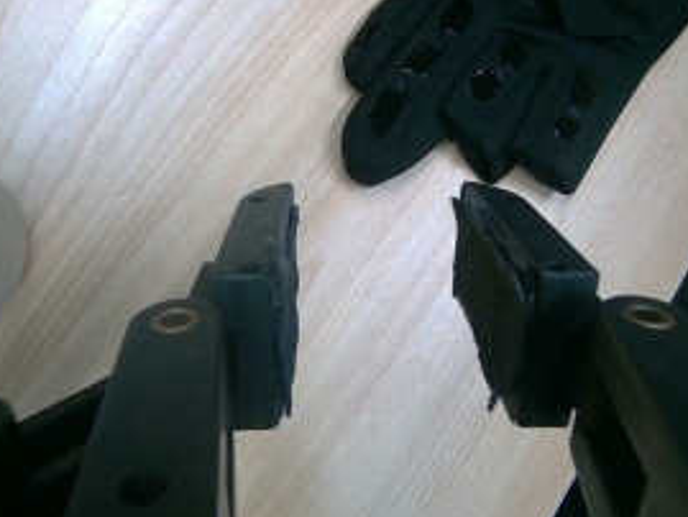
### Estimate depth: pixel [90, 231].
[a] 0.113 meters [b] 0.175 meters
b

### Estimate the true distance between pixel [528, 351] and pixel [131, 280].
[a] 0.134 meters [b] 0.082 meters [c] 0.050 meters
a

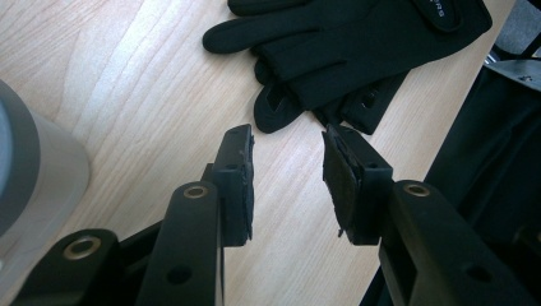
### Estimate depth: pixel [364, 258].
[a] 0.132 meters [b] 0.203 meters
b

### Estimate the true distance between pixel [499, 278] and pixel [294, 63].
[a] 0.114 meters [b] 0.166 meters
b

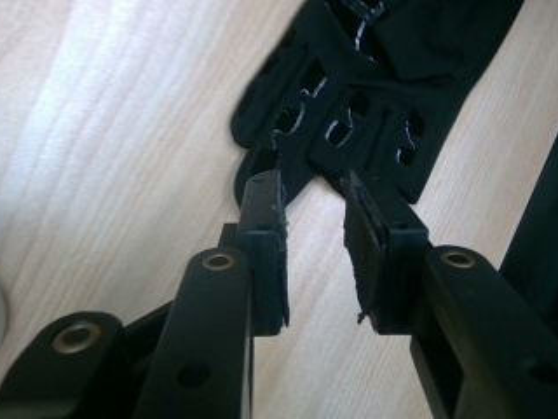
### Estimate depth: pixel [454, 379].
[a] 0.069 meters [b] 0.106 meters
a

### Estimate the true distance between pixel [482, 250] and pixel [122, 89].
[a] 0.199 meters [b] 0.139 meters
a

